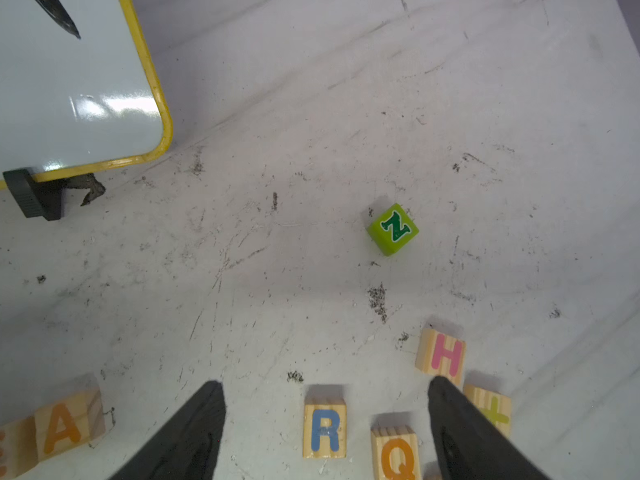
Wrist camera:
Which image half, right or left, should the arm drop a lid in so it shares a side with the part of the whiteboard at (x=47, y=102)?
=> Left
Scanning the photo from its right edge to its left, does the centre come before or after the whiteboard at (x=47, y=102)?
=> Before
